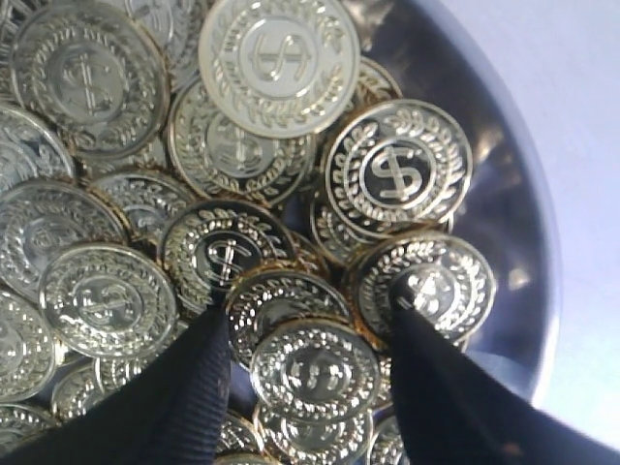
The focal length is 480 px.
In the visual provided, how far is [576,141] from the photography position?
116 mm

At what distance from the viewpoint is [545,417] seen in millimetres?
74

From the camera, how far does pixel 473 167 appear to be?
111 millimetres

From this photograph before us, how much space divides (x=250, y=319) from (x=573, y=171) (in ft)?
0.28

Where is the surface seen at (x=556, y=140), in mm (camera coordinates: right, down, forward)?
(59, -17, 116)

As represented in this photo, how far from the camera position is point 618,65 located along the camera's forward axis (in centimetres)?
11.2

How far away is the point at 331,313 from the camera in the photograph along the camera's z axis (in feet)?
0.37

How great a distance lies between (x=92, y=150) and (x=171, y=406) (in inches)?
2.33

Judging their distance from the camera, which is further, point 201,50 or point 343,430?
point 343,430

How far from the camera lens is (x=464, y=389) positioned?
0.266 ft

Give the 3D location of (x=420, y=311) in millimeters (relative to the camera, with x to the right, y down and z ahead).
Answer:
(27, 24, 114)

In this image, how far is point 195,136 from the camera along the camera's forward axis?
0.344ft

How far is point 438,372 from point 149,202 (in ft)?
0.23

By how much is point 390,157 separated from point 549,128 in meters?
0.04

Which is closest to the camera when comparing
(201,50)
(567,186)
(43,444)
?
(43,444)

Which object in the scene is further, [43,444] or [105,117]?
[105,117]

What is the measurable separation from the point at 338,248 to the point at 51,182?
0.216 feet

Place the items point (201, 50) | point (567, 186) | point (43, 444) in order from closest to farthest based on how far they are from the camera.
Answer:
point (43, 444) < point (201, 50) < point (567, 186)

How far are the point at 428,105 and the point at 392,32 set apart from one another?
0.02 metres

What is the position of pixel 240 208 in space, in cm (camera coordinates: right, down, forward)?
(-1.6, -0.1, 10.9)

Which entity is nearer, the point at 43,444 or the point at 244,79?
the point at 43,444

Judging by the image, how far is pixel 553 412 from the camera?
0.447 ft

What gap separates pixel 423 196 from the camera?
10.9 cm
